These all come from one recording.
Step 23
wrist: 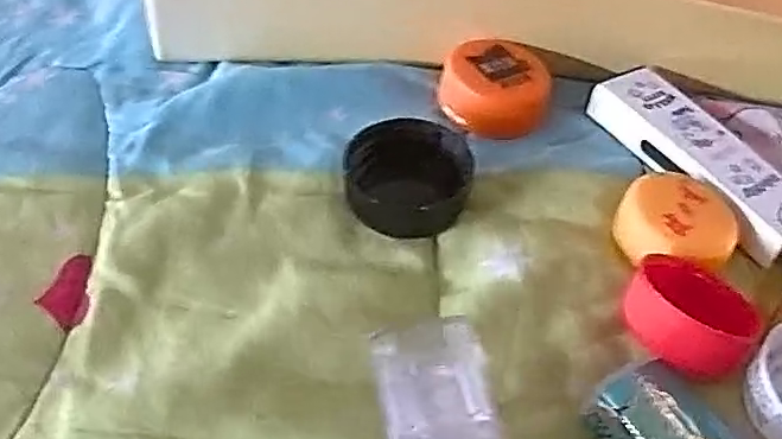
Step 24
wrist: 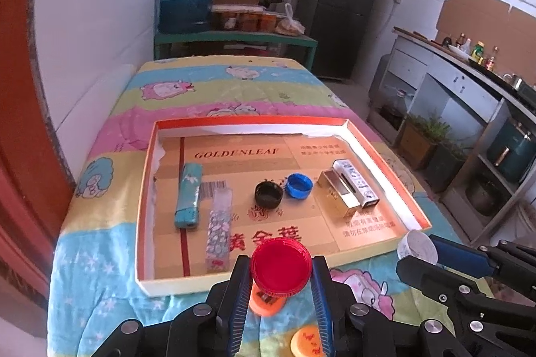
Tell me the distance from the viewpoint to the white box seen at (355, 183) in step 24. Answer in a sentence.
The estimated depth of the white box seen at (355, 183) in step 24 from the camera is 303 mm.
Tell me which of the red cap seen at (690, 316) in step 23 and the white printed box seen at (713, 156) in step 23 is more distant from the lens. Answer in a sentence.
Seen from the camera, of the red cap seen at (690, 316) in step 23 and the white printed box seen at (713, 156) in step 23 the further one is the white printed box.
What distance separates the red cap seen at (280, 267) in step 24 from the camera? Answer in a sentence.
The camera's distance to the red cap seen at (280, 267) in step 24 comes out to 121 mm.
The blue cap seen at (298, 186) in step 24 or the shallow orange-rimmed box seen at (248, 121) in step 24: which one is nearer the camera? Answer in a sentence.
In the depth comparison of the blue cap seen at (298, 186) in step 24 and the shallow orange-rimmed box seen at (248, 121) in step 24, the closer one is the blue cap.
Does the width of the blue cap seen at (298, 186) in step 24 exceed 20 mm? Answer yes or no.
yes
